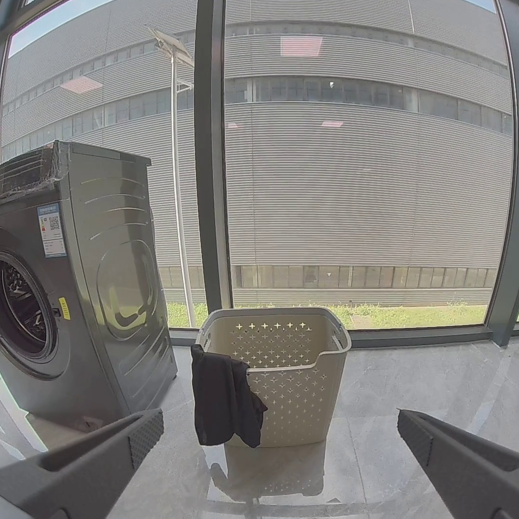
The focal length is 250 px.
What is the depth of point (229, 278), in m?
1.07
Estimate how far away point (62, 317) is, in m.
0.48
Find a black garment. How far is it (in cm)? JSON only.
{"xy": [227, 403], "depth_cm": 53.9}
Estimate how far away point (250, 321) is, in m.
0.78
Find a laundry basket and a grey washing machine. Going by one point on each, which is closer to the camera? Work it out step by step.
Laundry basket: pixel (294, 349), depth ≈ 80.6 cm
Grey washing machine: pixel (53, 231), depth ≈ 40.3 cm
Depths: 40.3 < 80.6
Closer: grey washing machine
